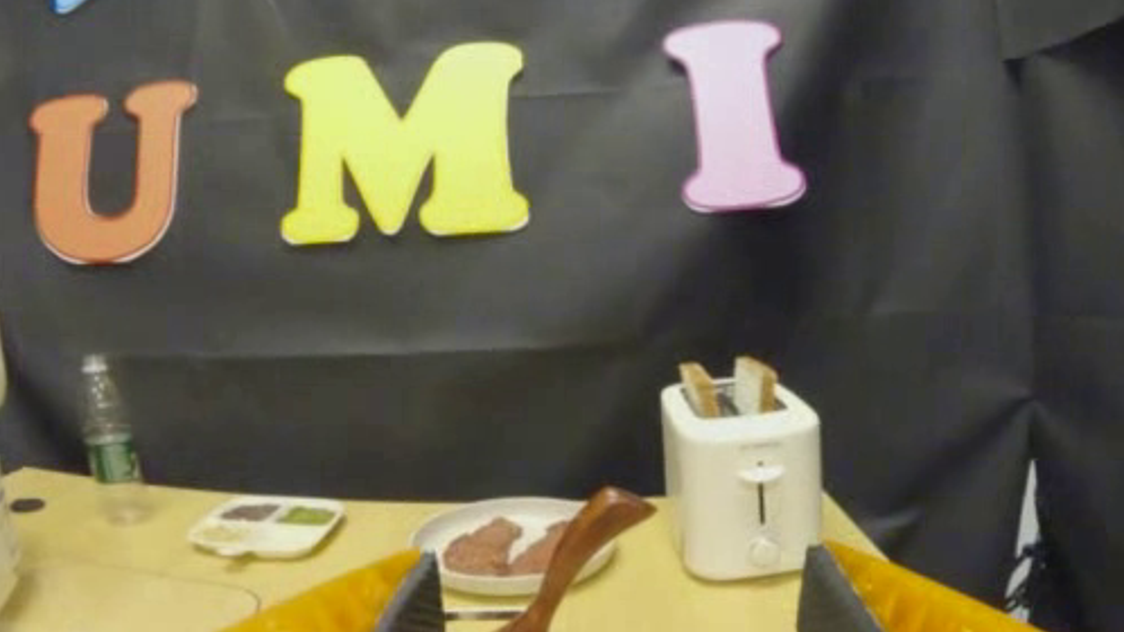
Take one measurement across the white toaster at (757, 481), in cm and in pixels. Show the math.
True size ≈ 13.1 cm
Opposite edges: (666, 481), (820, 481)
Size in the image = 820 - 666 = 154 px
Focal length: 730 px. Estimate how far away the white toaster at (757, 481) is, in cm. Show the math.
Distance from the camera = focal length * true size / size in the image = 730 * 13.1 / 154 = 62.1 cm
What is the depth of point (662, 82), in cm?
98.7
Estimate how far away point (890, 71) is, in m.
0.987
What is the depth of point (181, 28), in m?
0.945
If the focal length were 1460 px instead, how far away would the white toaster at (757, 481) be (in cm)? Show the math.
Distance from the camera = focal length * true size / size in the image = 1460 * 13.1 / 154 = 124.2 cm
